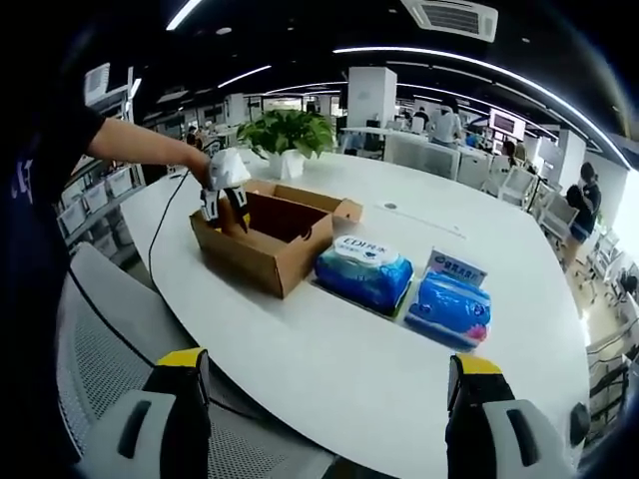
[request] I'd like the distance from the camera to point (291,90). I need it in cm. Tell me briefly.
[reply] Seen from the camera, point (291,90) lies at a depth of 472.9 centimetres.
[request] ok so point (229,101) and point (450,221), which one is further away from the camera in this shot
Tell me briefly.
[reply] Between point (229,101) and point (450,221), the one lying at greater depth is point (229,101).
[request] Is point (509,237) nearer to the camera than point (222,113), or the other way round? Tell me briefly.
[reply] Between point (222,113) and point (509,237), the one more in the foreground is point (509,237).
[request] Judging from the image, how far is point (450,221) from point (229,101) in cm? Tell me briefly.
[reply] The estimated distance from point (229,101) to point (450,221) is 700.7 centimetres.
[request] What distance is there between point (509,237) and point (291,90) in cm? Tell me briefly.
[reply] Measured in 3D, the distance from point (509,237) to point (291,90) is 668.6 centimetres.
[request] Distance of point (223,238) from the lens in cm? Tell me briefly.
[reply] The range from the camera to point (223,238) is 34.2 centimetres.
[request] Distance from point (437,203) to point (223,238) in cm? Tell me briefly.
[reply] The distance of point (223,238) from point (437,203) is about 68.0 centimetres.
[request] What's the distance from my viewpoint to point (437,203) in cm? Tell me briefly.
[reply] Along the camera's viewing axis, point (437,203) is 66.6 centimetres out.
